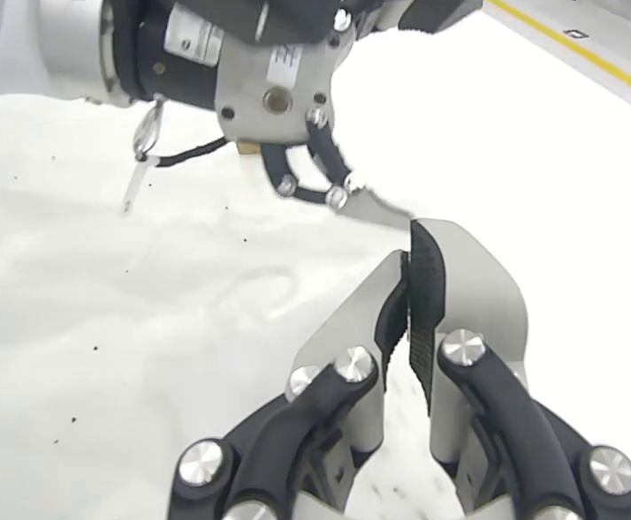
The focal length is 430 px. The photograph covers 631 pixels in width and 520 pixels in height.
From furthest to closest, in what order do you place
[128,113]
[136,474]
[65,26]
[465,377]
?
1. [128,113]
2. [136,474]
3. [65,26]
4. [465,377]

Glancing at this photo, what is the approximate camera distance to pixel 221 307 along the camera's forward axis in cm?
27.0

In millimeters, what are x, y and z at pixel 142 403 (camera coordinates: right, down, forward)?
(-89, 74, 235)

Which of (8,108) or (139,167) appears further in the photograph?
(8,108)

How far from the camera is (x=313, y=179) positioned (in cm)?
34.5

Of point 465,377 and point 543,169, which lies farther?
point 543,169

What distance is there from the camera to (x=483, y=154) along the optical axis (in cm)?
34.1

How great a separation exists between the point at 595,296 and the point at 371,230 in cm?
15.4

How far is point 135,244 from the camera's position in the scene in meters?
0.315

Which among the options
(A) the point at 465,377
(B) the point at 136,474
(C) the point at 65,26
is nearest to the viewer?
(A) the point at 465,377

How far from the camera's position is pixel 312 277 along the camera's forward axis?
276 mm

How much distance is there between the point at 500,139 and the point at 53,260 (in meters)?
0.366

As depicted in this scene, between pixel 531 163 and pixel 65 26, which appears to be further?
pixel 531 163

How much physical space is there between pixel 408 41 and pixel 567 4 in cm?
291.0

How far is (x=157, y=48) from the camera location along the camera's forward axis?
0.174m

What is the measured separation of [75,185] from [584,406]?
0.399m

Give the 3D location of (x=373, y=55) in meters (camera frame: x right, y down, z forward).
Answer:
(0.069, -0.243, 0.478)

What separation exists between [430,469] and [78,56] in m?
0.224

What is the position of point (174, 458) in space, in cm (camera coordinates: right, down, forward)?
(-6.7, 9.5, 21.3)

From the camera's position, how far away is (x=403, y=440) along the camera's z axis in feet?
0.659

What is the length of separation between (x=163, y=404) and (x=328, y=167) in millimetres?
151

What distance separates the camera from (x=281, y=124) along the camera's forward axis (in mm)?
193

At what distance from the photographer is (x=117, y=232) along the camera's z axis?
0.325m
